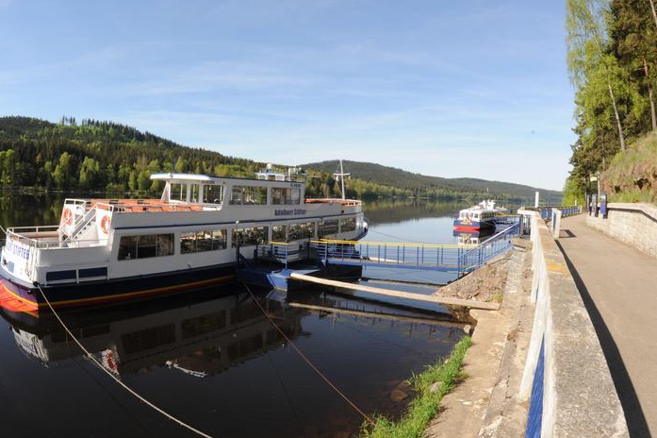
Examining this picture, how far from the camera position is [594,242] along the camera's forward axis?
61.8 feet

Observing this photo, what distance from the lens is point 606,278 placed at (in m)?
11.4

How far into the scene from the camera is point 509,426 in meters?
6.87

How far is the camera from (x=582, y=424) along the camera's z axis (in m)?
3.58

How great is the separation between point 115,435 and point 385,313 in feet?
42.4

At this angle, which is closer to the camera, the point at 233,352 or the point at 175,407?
the point at 175,407

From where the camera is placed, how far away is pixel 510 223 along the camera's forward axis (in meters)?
46.5

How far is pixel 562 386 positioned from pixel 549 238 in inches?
501

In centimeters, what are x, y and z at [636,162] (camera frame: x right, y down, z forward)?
(1456, -277, 2345)

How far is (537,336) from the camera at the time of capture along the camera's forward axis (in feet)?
26.1

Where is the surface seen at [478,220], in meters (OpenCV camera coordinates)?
(16.97, 0.02, 54.89)

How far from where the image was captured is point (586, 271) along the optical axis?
12.3 metres

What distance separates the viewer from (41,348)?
14.3 meters

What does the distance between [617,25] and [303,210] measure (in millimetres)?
21801

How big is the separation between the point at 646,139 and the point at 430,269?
45.9ft

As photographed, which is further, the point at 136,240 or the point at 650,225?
the point at 136,240

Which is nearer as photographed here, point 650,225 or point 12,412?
point 12,412

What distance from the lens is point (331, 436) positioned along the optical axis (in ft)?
33.8

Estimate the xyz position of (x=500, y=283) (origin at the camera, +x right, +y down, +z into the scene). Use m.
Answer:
(7.01, 2.62, 19.97)

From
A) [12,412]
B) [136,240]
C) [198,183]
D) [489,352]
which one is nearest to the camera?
[12,412]

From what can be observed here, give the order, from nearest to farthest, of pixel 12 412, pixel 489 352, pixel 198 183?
pixel 12 412 → pixel 489 352 → pixel 198 183

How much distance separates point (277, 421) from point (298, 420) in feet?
1.61

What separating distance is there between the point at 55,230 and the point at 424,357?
69.5 feet
